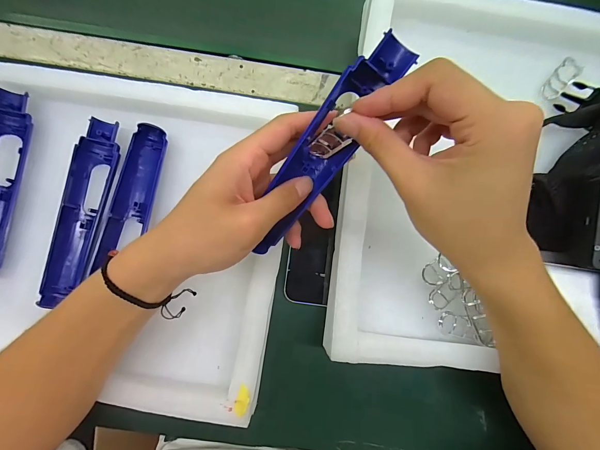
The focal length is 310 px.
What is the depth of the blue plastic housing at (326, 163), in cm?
22.6
